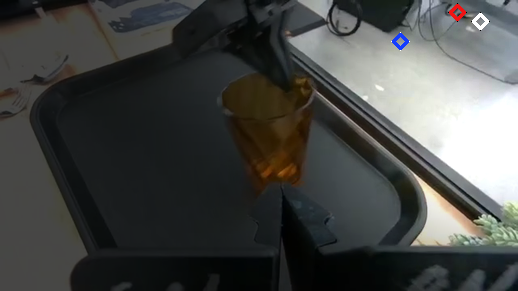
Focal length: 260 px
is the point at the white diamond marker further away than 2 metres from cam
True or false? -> true
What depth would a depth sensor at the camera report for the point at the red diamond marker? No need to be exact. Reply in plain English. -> The depth is 2.5 metres.
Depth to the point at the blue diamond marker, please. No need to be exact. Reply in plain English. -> The point at the blue diamond marker sits about 2.3 metres away.
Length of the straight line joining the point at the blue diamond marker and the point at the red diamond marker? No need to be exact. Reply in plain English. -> I get 0.8 metres.
